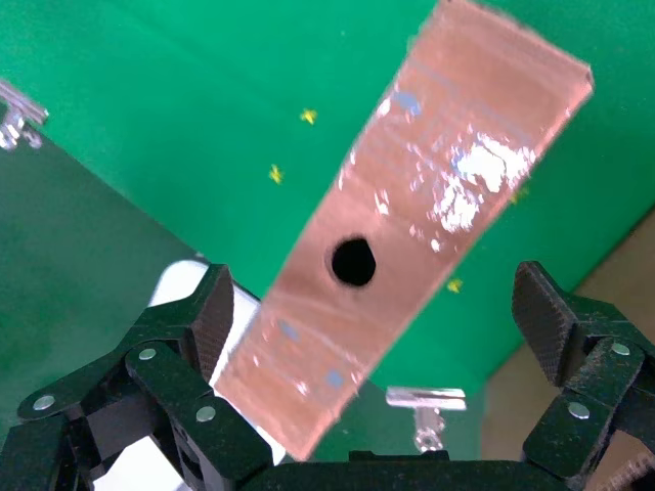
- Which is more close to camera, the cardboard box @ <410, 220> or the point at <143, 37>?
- Out of the cardboard box @ <410, 220> and the point at <143, 37>, closest to the camera is the cardboard box @ <410, 220>.
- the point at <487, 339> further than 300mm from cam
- Yes
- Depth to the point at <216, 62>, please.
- Measured from the camera, the point at <216, 62> is 40.2cm away.
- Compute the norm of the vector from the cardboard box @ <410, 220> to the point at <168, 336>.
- The point at <168, 336> lies at a distance from the cardboard box @ <410, 220> of about 8.2cm.
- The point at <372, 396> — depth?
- The z-distance from the camera to the point at <372, 396> is 44.9cm.
